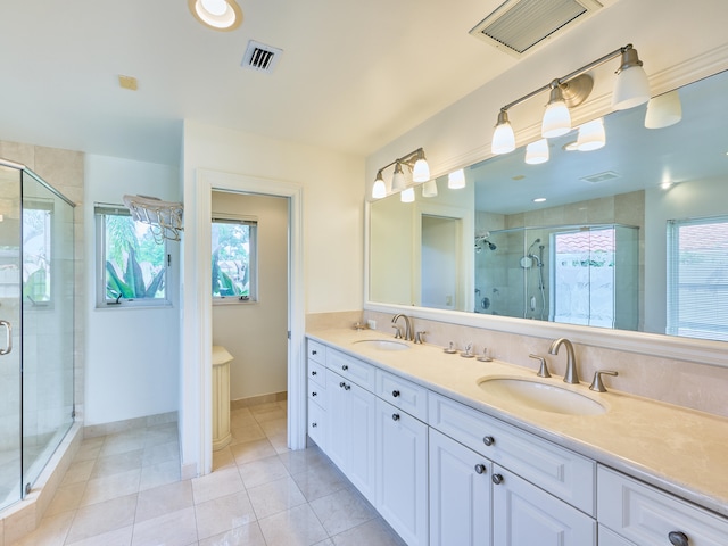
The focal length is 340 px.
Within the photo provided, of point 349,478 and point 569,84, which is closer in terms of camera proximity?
point 569,84

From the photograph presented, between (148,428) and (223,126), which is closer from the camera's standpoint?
(223,126)

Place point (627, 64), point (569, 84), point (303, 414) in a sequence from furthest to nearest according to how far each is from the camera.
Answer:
point (303, 414), point (569, 84), point (627, 64)

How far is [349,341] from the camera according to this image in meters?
2.32

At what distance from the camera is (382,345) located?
2402 mm

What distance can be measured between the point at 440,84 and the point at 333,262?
151 cm

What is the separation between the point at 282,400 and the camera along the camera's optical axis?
3715 millimetres

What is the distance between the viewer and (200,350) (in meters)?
2.33

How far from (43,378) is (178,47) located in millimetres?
2490

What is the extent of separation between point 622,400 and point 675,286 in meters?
0.45

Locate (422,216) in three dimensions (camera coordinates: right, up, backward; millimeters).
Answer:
(424, 408, -2467)

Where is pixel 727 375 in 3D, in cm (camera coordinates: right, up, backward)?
(114, -32, -107)

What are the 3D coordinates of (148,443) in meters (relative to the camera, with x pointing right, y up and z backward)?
(-1.78, -1.41, -2.82)

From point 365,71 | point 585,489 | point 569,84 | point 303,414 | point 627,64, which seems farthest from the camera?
point 303,414

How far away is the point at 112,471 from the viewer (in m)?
2.40

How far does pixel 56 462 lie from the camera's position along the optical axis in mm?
2242

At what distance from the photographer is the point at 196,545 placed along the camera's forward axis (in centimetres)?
171

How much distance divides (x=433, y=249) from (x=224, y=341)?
238 centimetres

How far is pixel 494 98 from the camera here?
5.87ft

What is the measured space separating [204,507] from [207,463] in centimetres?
38

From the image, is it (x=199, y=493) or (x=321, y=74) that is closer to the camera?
(x=321, y=74)

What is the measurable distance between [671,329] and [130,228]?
3.84 metres

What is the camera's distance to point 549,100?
4.43 feet
